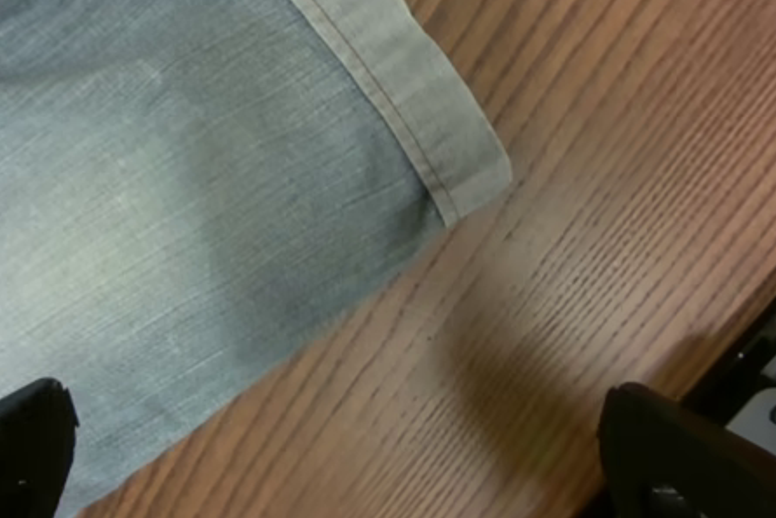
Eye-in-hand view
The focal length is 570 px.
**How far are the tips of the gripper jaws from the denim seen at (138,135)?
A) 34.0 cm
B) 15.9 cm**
B)

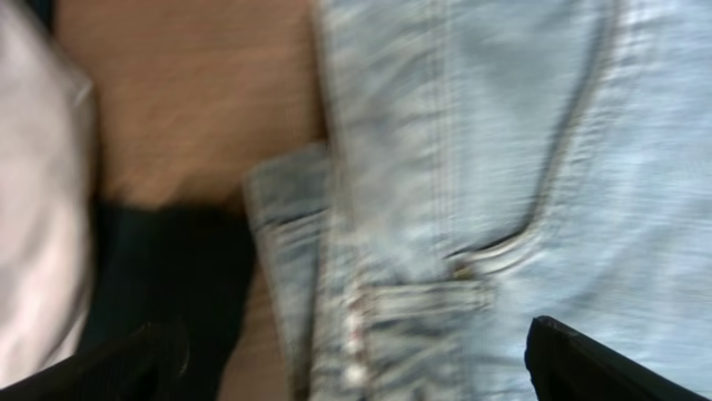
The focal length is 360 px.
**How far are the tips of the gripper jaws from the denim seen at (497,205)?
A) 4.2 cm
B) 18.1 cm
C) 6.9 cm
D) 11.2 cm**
D)

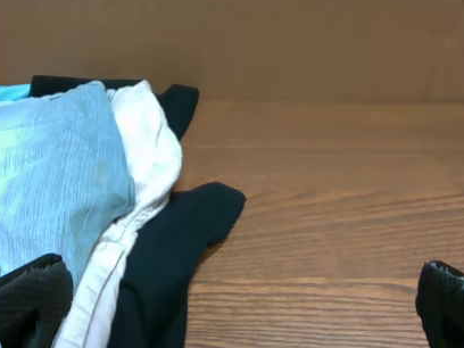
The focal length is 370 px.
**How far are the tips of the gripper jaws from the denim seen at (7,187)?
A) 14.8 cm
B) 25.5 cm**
B)

